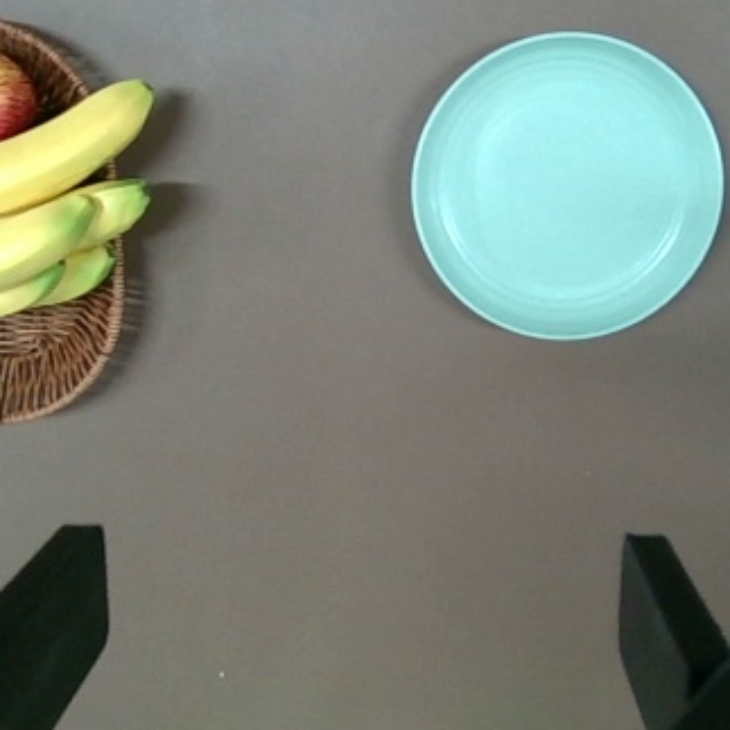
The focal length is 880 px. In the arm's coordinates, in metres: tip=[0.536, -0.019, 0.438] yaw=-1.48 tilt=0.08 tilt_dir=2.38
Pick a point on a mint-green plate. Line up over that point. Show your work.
Mint-green plate: pixel (566, 161)
Where the gripper would land: (445, 254)
Offset right in the image ~ 0.081 m
Offset up in the image ~ 0.059 m
Image right, in the arm's axes = (cos(yaw), sin(yaw)) = (cos(-1.48), sin(-1.48)) = (0.091, -0.996)
Image up, in the arm's axes = (-sin(yaw), cos(yaw)) = (0.996, 0.091)
Move = offset right * image right + offset up * image up = 0.081 * (0.091, -0.996) + 0.059 * (0.996, 0.091) = (0.066, -0.075) m
New position = tip + move = (0.536, -0.019) + (0.066, -0.075) = (0.602, -0.094) m
Length of the move = sqrt(0.066**2 + (-0.075)**2) = 0.100 m
Lined up to begin with (within 0.02 m)? 0.100 >= 0.02, so no
